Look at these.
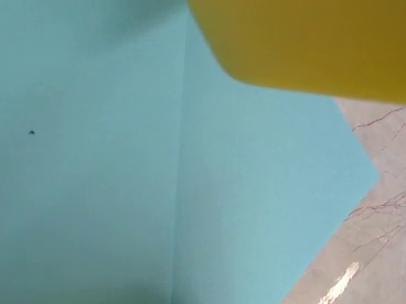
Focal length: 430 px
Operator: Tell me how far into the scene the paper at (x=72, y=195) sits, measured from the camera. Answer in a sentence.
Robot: From the viewpoint of this photo, the paper at (x=72, y=195) is 80 mm away.
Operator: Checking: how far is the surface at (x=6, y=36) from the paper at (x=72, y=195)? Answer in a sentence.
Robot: Measured in 3D, the distance from the surface at (x=6, y=36) to the paper at (x=72, y=195) is 30 mm.
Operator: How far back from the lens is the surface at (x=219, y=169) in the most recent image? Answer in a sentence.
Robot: The estimated depth of the surface at (x=219, y=169) in the most recent image from the camera is 98 mm.
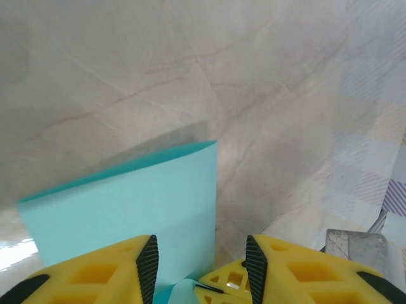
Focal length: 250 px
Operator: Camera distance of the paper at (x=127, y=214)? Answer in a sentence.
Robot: The paper at (x=127, y=214) has a depth from the camera of 127 mm.
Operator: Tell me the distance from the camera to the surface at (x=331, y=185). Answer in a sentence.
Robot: The distance from the camera to the surface at (x=331, y=185) is 301 mm.
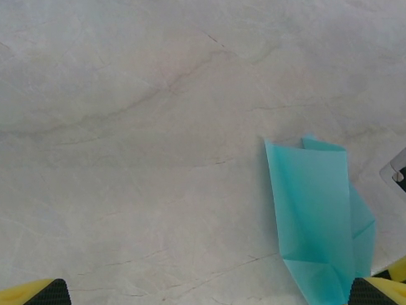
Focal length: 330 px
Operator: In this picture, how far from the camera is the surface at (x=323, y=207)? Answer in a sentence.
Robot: From the viewpoint of this photo, the surface at (x=323, y=207) is 269 mm away.
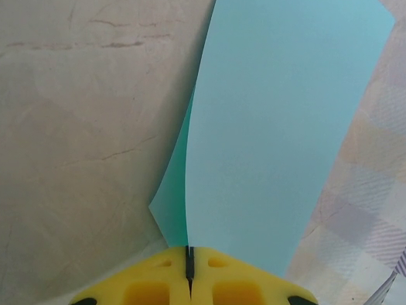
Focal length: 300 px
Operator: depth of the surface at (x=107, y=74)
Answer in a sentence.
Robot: The surface at (x=107, y=74) lies at roughly 68 mm from the camera.
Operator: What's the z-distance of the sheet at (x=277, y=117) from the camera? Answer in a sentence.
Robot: Measured from the camera, the sheet at (x=277, y=117) is 120 mm away.
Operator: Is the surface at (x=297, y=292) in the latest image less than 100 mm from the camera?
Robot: Yes
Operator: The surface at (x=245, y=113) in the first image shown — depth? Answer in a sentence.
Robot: Looking through the camera, the surface at (x=245, y=113) in the first image shown is about 101 mm away.
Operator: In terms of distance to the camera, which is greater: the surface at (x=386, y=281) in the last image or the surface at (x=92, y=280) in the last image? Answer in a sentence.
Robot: As for the surface at (x=386, y=281) in the last image and the surface at (x=92, y=280) in the last image, the farther away is the surface at (x=386, y=281) in the last image.
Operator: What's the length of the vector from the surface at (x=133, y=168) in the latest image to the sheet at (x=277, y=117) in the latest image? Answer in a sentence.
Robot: Measured point to point, the surface at (x=133, y=168) in the latest image and the sheet at (x=277, y=117) in the latest image are 63 mm apart.
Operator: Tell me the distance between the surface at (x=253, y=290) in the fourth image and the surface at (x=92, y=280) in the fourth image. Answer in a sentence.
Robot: A string stretched from the surface at (x=253, y=290) in the fourth image to the surface at (x=92, y=280) in the fourth image would measure 49 mm.
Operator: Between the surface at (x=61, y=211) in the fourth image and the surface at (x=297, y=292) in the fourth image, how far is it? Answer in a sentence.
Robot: The direct distance between the surface at (x=297, y=292) in the fourth image and the surface at (x=61, y=211) in the fourth image works out to 58 mm.
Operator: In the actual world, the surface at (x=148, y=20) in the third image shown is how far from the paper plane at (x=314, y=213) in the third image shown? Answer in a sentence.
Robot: The distance of the surface at (x=148, y=20) in the third image shown from the paper plane at (x=314, y=213) in the third image shown is about 214 mm.
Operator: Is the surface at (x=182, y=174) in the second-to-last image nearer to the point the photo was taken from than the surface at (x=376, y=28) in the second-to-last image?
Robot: Yes
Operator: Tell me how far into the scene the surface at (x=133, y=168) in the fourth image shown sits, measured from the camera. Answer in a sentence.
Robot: The range from the camera to the surface at (x=133, y=168) in the fourth image shown is 83 mm.
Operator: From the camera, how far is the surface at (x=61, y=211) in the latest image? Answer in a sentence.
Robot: Judging by eye, the surface at (x=61, y=211) in the latest image is 73 mm from the camera.
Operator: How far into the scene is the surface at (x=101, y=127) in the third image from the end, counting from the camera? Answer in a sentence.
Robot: The surface at (x=101, y=127) in the third image from the end sits 105 mm from the camera.
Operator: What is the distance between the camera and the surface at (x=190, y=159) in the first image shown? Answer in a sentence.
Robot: The distance from the camera to the surface at (x=190, y=159) in the first image shown comes out to 94 mm.
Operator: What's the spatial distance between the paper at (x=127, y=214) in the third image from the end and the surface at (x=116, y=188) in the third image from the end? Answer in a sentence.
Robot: From the paper at (x=127, y=214) in the third image from the end to the surface at (x=116, y=188) in the third image from the end it is 17 mm.
